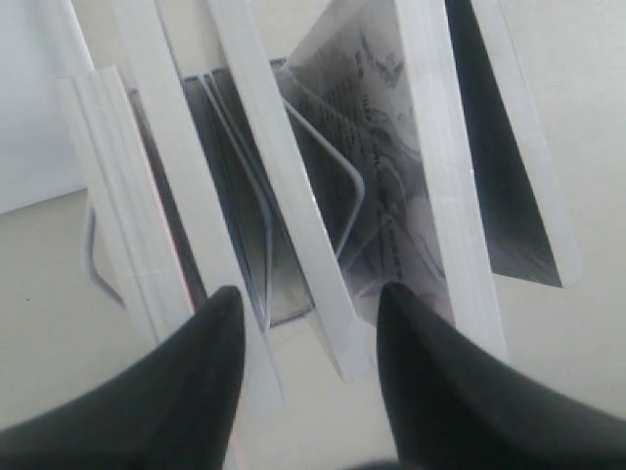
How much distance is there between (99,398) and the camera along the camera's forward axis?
6.8cm

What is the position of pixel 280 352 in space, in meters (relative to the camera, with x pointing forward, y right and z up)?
(0.359, -0.023, -0.104)

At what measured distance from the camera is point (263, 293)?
1.160 feet

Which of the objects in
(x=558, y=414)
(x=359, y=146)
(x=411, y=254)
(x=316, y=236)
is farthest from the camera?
(x=359, y=146)

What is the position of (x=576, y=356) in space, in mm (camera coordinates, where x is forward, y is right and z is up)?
(412, 225, -121)

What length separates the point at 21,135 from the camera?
317 mm

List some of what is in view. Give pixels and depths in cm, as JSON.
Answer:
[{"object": "blue book", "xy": [217, 157], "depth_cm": 34.4}]

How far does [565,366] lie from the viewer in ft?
1.344

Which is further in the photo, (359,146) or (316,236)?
(359,146)

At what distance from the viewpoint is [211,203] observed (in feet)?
0.436

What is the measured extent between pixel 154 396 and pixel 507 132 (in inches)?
5.64

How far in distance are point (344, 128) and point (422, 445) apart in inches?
6.07

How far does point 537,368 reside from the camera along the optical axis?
15.91 inches

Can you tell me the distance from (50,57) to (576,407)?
35.2 centimetres

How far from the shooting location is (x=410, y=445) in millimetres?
94

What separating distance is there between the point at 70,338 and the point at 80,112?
0.248m

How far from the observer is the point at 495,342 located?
0.541 feet

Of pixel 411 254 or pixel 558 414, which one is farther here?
pixel 411 254
